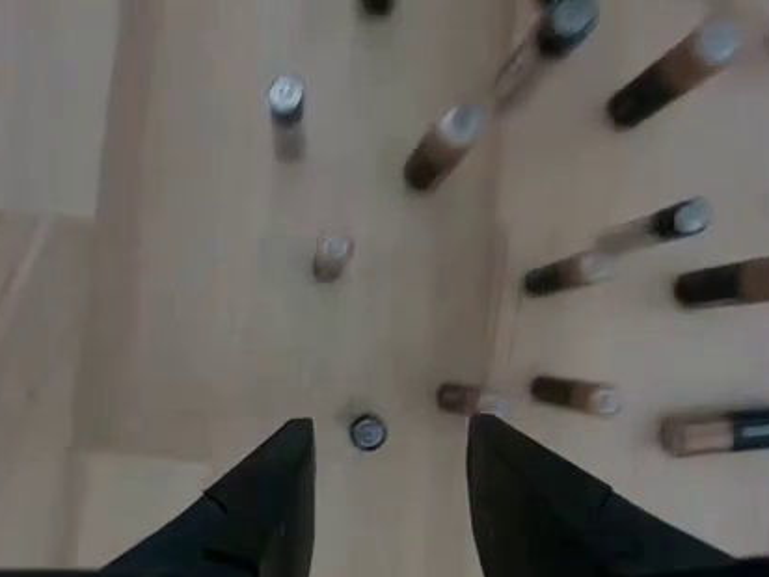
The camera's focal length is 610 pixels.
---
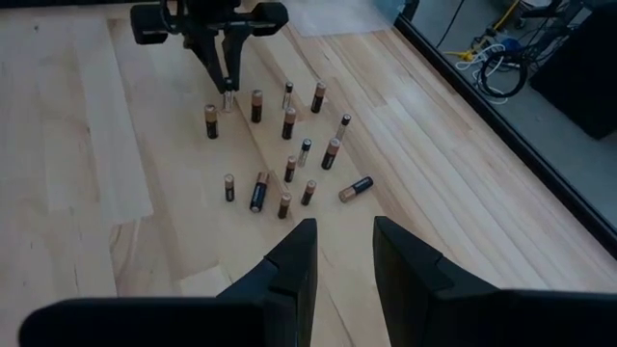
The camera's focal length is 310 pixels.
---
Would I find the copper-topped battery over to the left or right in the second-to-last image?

right

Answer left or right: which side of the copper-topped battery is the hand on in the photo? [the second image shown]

right

